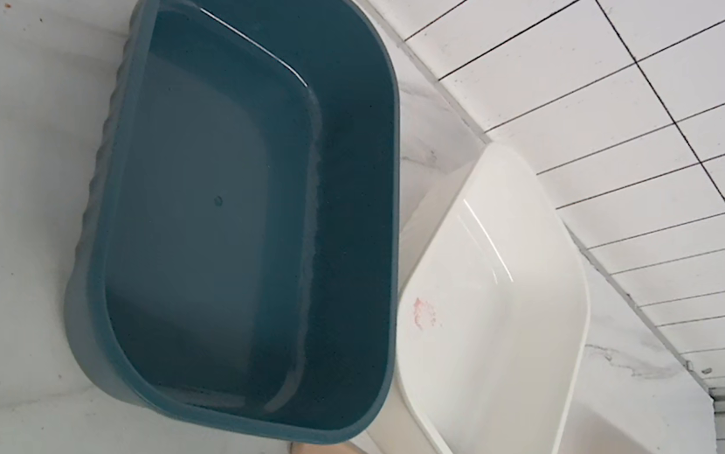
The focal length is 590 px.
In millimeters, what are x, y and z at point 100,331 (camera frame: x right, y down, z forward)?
(-94, 35, 201)

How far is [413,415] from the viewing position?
321mm

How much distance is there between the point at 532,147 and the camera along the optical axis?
2.060 feet

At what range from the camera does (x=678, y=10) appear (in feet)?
1.62

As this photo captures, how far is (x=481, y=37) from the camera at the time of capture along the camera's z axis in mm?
539

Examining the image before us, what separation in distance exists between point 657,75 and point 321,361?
394 millimetres

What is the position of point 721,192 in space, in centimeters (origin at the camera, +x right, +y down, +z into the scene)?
(35.2, -3.1, 63.2)

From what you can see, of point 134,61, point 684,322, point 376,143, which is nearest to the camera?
point 134,61

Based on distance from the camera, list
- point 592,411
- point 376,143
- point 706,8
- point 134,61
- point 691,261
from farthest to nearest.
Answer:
1. point 691,261
2. point 592,411
3. point 706,8
4. point 376,143
5. point 134,61

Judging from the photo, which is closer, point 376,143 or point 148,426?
point 148,426

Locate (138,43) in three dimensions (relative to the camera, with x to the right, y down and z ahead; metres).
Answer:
(-0.096, -0.073, 0.243)

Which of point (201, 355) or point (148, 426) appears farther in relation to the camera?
point (201, 355)

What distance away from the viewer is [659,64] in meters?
0.53

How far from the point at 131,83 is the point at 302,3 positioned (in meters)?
0.15

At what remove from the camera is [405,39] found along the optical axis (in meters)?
0.55

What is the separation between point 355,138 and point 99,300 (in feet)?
0.70

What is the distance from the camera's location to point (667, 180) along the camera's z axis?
630 mm

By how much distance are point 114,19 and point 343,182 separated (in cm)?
15.9

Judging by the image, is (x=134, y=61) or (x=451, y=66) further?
(x=451, y=66)

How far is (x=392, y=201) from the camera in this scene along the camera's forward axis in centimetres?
34.4

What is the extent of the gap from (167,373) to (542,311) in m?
0.34

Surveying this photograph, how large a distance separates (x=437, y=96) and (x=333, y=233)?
0.22 metres

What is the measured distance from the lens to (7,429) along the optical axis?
0.23m
